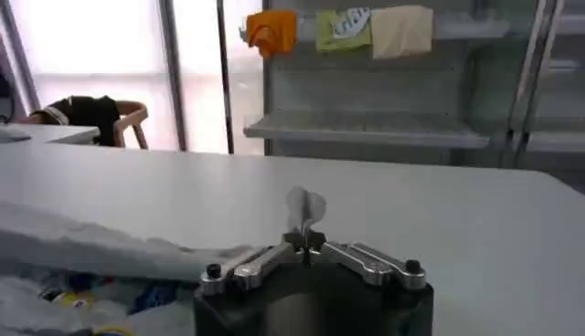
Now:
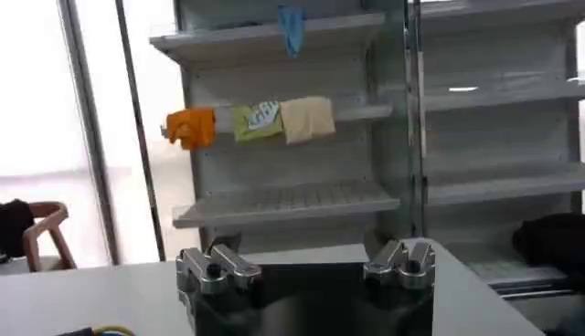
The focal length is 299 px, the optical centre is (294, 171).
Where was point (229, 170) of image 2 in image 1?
[301, 87]
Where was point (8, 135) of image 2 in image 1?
[98, 33]
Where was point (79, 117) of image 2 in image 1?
[158, 18]
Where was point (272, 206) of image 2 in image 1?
[344, 128]
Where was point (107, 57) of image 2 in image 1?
out of view
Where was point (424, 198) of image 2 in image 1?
[524, 139]
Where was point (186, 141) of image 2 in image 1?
[265, 48]
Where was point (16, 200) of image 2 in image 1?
[106, 97]
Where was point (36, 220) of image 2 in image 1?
[121, 116]
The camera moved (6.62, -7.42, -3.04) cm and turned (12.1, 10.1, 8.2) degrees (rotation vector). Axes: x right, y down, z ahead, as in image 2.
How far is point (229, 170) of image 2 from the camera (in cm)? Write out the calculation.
Match in image 1: (301, 87)
Lens distortion: small
Without the rotation = (301, 87) rotated by (-12.1, -10.1, -8.2) degrees = (241, 155)
Shift in y = 155 - 170 = -15 px
Pixels from centre = 155 - 171 = -16 px
Depth = (focal length × move down - pixels from centre × move ahead) / shift = (299 × (-7.42) - (-16) × (-3.04)) / (-15) = (-2218.58 - 48.64) / (-15) = -2267.22 / (-15) = 151.1 cm
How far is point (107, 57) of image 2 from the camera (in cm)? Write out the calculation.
Match in image 1: out of view, so can't triangulate
Estimated depth ≈ 171.9 cm
